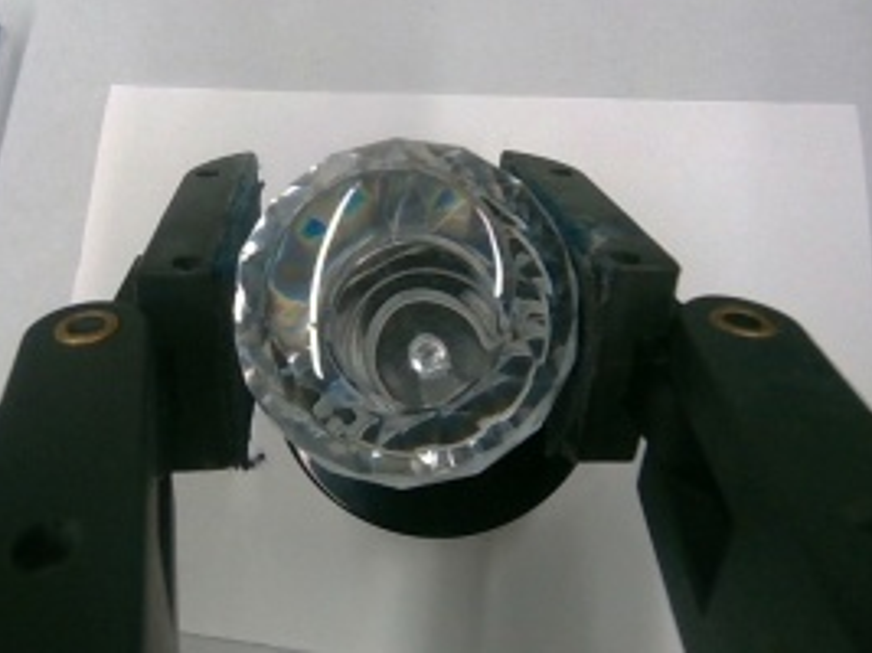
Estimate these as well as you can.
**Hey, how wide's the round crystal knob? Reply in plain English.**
Just about 4.0 centimetres.

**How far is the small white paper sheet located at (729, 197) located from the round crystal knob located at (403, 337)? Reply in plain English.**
Somewhere around 8.0 centimetres.

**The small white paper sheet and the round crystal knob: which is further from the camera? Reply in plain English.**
It's the small white paper sheet.

